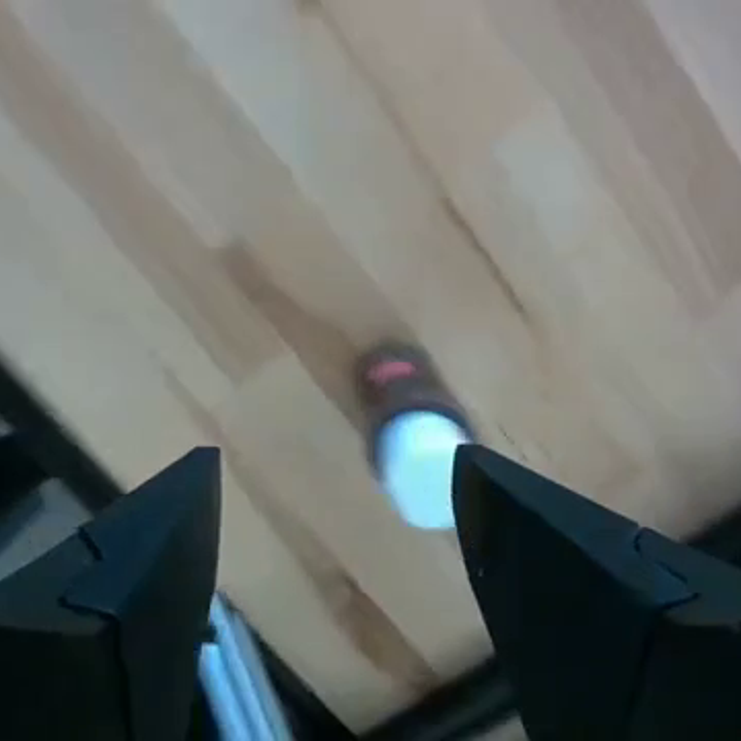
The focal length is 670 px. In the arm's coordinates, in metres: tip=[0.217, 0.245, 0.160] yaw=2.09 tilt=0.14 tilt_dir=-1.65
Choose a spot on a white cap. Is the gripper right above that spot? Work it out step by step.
White cap: pixel (422, 435)
Where the gripper would land: (363, 299)
Offset right in the image ≈ 0.018 m
Offset up in the image ≈ -0.021 m
Image right, in the arm's axes = (cos(yaw), sin(yaw)) = (cos(2.09), sin(2.09)) = (-0.496, 0.868)
Image up, in the arm's axes = (-sin(yaw), cos(yaw)) = (-0.868, -0.496)
Move = offset right × image right + offset up × image up = 0.018 × (-0.496, 0.868) + (-0.021) × (-0.868, -0.496) = (0.009, 0.026) m
New position = tip + move = (0.217, 0.245) + (0.009, 0.026) = (0.226, 0.271) m
Distance to move = √(0.009² + 0.026²) = 0.028 m
Lined up (within 0.02 m)? 0.028 ≥ 0.02, so no
